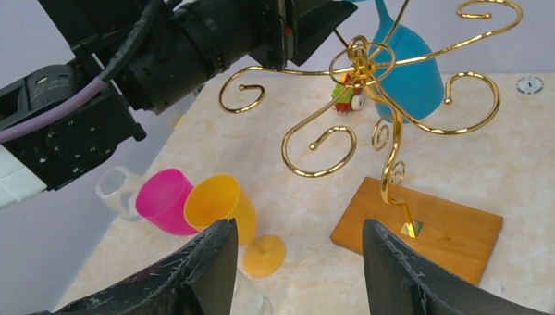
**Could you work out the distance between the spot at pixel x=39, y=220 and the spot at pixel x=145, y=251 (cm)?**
21.9

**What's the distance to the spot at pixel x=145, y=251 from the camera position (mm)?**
753

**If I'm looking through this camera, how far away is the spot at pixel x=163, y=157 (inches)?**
36.0

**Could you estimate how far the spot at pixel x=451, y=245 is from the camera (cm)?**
51.1

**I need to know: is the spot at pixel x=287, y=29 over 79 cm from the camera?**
No.

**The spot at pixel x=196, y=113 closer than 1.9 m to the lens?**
Yes.

